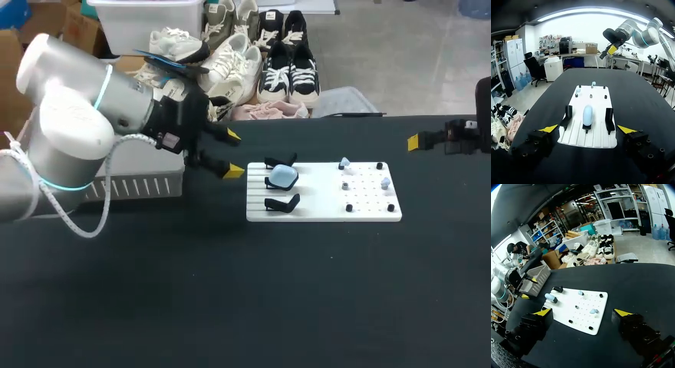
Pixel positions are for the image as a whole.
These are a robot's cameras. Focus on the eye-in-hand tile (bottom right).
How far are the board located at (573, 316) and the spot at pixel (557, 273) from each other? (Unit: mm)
346 mm.
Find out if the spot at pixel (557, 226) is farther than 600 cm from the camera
Nope.
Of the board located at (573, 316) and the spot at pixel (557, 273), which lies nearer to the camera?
The board located at (573, 316).
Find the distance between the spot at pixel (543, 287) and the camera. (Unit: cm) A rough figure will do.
50 cm.
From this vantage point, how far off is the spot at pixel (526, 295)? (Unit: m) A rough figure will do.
0.54 m.
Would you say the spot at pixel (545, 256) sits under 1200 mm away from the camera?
Nope.
